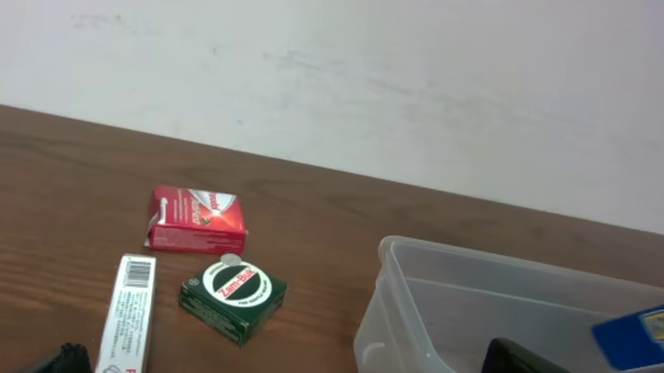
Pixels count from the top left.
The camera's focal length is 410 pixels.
<question>If a crop mistakenly cut the red box located at [196, 217] out of the photo, which half was kept, right or left?</question>
<answer>Right.</answer>
<question>In standard image coordinates, is the x value of the white Panadol box located at [123, 348] greater than half the image width?</question>
<answer>No.</answer>
<question>To slide the white Panadol box located at [123, 348] toward the centre of the photo, which side of it should you push on, left or right?</question>
<answer>Left.</answer>
